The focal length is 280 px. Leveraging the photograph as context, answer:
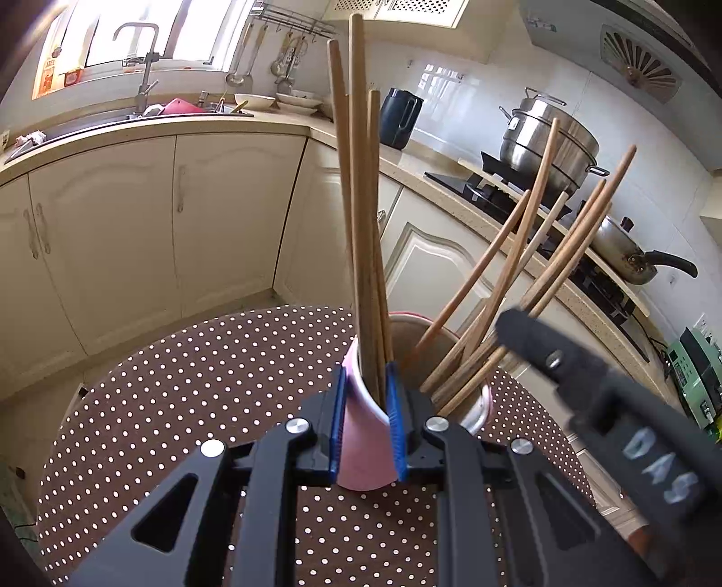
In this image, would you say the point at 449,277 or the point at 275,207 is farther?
the point at 275,207

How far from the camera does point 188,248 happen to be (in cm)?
74.2

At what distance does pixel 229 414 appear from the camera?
0.18m

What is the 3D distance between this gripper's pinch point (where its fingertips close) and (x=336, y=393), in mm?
31

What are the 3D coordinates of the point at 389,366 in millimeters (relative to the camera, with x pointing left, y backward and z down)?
(-11, -120, 29)

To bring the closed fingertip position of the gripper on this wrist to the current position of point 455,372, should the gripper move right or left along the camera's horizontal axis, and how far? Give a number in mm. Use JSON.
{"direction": "right", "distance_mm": 52}

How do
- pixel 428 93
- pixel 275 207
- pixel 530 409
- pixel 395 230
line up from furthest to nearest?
pixel 428 93, pixel 275 207, pixel 395 230, pixel 530 409

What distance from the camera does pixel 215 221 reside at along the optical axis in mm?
758

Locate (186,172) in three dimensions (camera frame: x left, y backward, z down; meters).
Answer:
(0.480, -0.578, -0.349)

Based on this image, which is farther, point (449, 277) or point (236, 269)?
point (236, 269)

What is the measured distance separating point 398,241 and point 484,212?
0.24 metres

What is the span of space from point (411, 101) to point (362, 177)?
1.00 m

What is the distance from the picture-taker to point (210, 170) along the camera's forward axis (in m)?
0.63

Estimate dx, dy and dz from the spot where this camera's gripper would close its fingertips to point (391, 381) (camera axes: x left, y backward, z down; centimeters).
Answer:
(-1.1, 2.3, -0.3)

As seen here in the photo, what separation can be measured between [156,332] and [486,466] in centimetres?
109.9

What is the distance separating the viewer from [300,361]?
246 mm

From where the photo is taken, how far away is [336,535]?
0.462 feet

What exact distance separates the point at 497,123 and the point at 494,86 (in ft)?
0.60

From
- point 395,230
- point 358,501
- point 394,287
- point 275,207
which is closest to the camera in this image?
point 358,501

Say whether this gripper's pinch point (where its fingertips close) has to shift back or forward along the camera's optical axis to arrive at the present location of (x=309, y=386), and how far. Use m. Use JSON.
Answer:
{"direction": "forward", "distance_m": 0.099}

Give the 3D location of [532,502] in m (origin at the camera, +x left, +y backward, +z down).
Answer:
(-0.040, -0.043, 0.047)

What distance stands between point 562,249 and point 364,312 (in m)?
0.11

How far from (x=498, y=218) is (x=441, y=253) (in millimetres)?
178

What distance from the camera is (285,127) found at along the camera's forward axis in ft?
2.31

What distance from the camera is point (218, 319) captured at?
242 millimetres

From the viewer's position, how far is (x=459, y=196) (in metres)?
0.61

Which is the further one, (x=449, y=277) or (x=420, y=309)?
(x=420, y=309)
